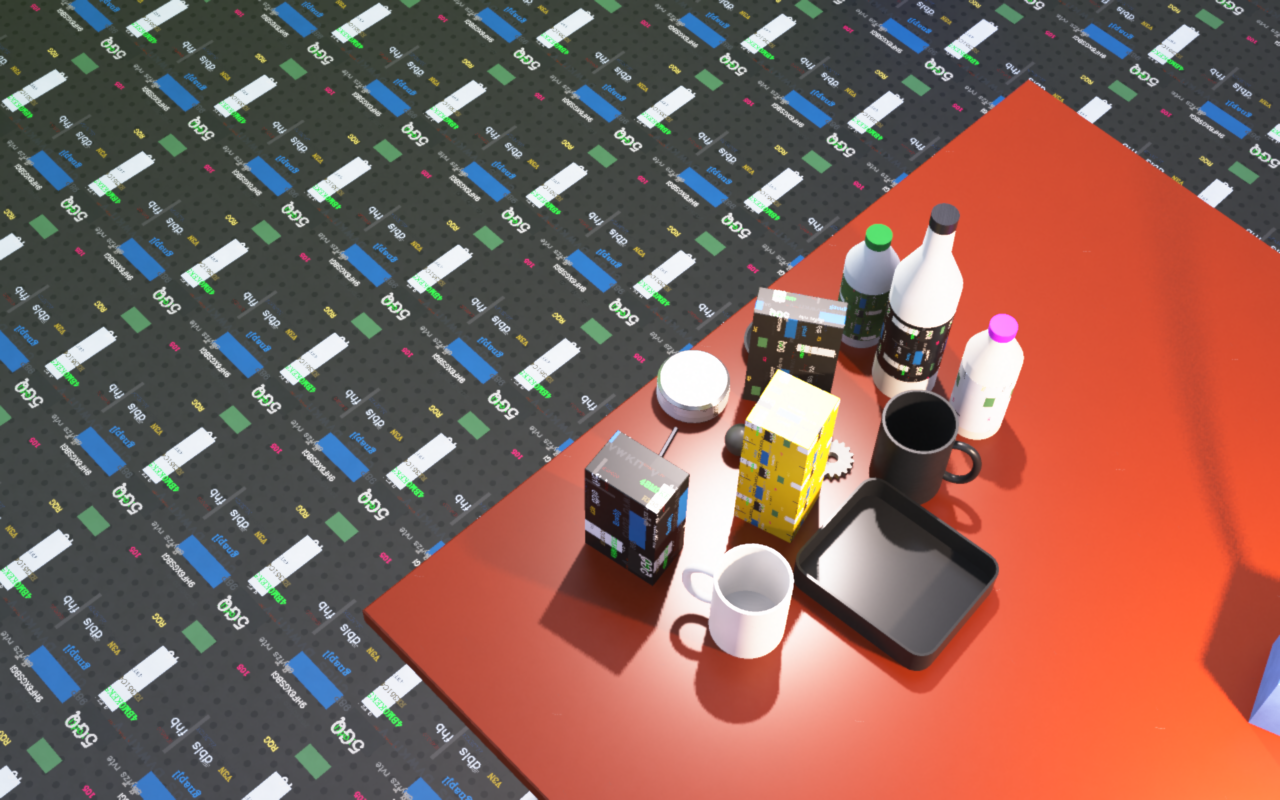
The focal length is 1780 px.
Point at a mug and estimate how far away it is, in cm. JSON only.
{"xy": [919, 431], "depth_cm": 202.8}
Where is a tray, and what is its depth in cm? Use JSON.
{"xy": [895, 573], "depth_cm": 196.5}
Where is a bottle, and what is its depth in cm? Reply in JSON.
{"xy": [867, 286], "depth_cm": 203.3}
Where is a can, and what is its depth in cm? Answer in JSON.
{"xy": [693, 386], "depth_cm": 205.6}
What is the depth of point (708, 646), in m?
1.92
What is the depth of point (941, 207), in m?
1.87
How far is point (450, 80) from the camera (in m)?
3.35
